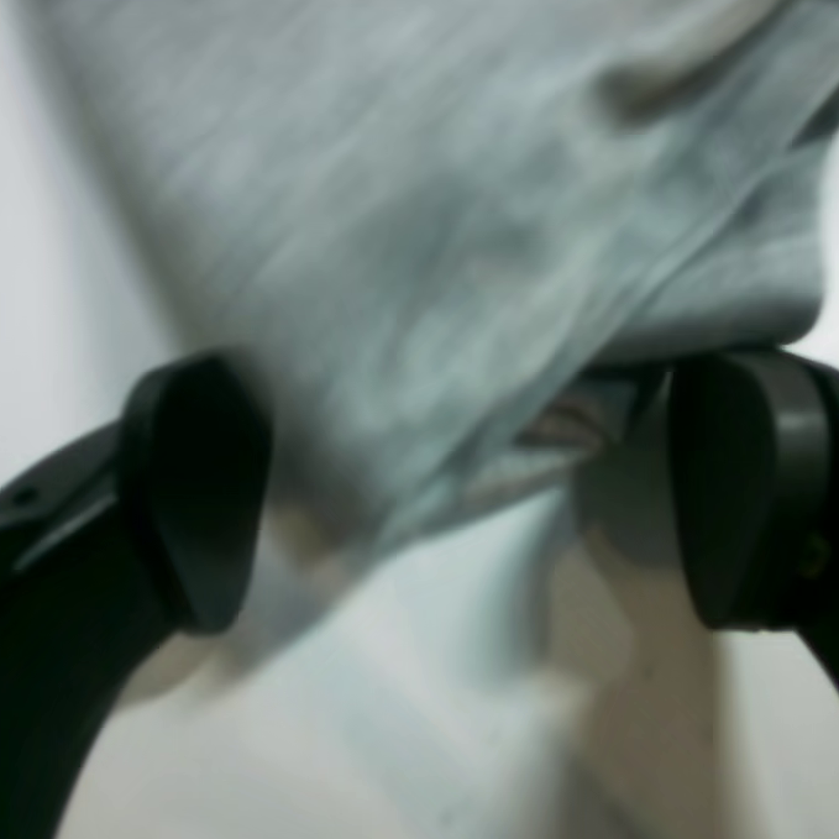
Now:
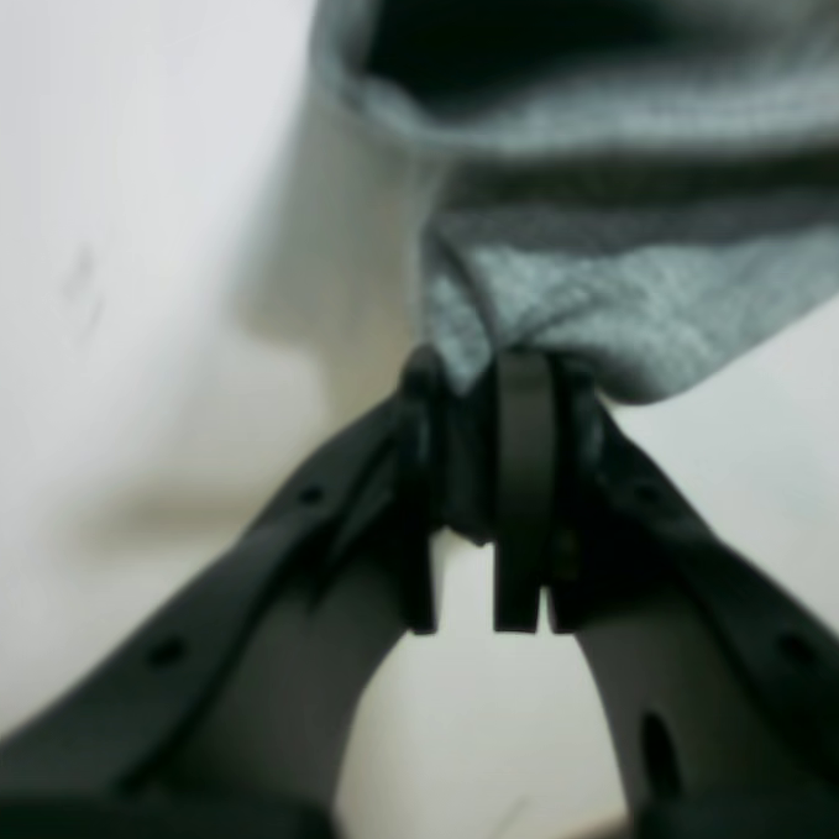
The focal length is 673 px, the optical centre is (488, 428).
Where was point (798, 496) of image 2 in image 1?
[401, 736]
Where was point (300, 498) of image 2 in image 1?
on the gripper
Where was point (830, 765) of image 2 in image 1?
on the gripper
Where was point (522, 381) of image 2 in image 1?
on the gripper
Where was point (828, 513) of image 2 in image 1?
[442, 758]
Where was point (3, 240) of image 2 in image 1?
out of view
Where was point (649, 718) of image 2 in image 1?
on the gripper
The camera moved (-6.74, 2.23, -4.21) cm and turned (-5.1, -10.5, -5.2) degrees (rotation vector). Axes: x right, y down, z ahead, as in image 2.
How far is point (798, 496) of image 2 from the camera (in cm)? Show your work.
In image 1: (401, 736)
Lens distortion: small
Corrected for the turn = (401, 736) rotated by (5.1, 10.5, 5.2) degrees = (502, 660)
Parallax in x = 502 - 798 = -296 px
Pixels from centre = 502 - 488 = 14 px
Depth = (focal length * move right - pixels from centre * move ahead) / parallax = (673 * (-6.74) - 14 * (-4.21)) / (-296) = (-4536.02 - (-58.94)) / (-296) = -4477.08 / (-296) = 15.1 cm
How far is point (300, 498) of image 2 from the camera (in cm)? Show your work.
In image 1: it moves with the camera, so can't triangulate
Estimated depth: about 8.6 cm
